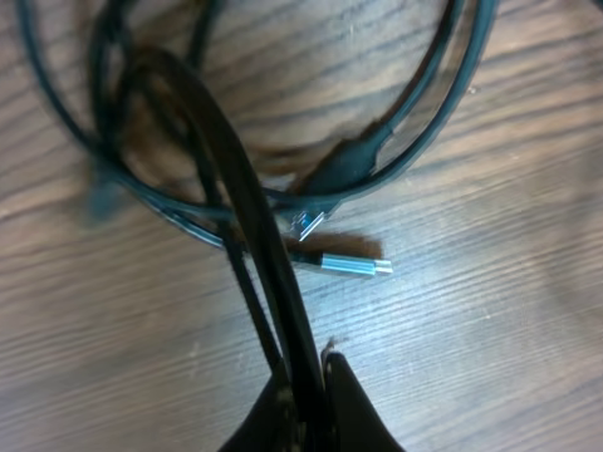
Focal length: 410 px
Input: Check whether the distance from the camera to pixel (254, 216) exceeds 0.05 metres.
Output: Yes.
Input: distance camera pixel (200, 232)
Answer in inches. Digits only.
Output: 6.0
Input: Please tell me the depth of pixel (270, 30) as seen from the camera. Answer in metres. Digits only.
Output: 0.127
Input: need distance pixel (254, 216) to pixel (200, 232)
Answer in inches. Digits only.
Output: 3.4
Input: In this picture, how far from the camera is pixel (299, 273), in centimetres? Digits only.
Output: 16.3
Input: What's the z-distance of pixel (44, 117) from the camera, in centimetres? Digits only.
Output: 13.4
